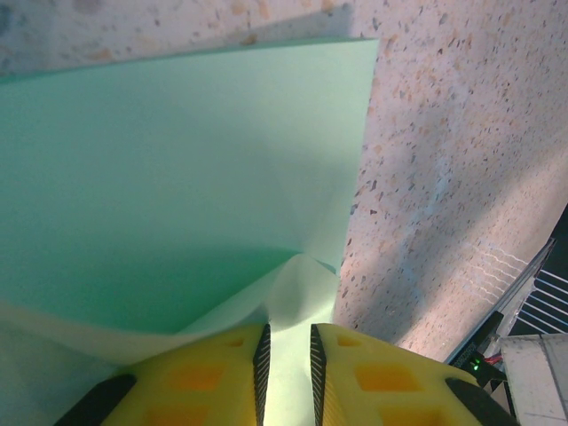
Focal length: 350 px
Prompt: How far does the surface at column 417, row 283 lie from the point of view of this shot? Tell me briefly.
Response: 16.7cm, roughly.

Prompt: The surface at column 412, row 299 or the surface at column 432, row 102, which one's closer? Answer in a sentence.
Response: The nearer one is the surface at column 432, row 102.

Prompt: From this vantage point, how far off is the surface at column 370, row 160? Tell me briefly.
Response: Estimated at 9.4cm.

Prompt: From where this photo was taken, how far away is the surface at column 192, row 335? Answer in a sentence.
Response: I'd say 7.5cm.

